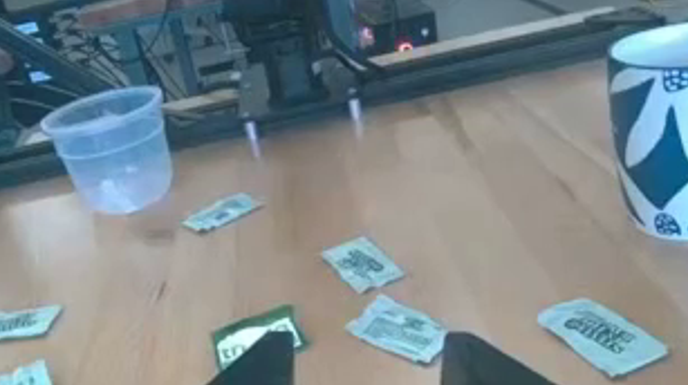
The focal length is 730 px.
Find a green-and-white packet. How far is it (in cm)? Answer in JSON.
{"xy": [597, 332], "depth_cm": 36.4}
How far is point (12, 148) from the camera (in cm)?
79.8
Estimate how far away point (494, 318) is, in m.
0.395
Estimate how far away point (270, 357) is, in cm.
9.2
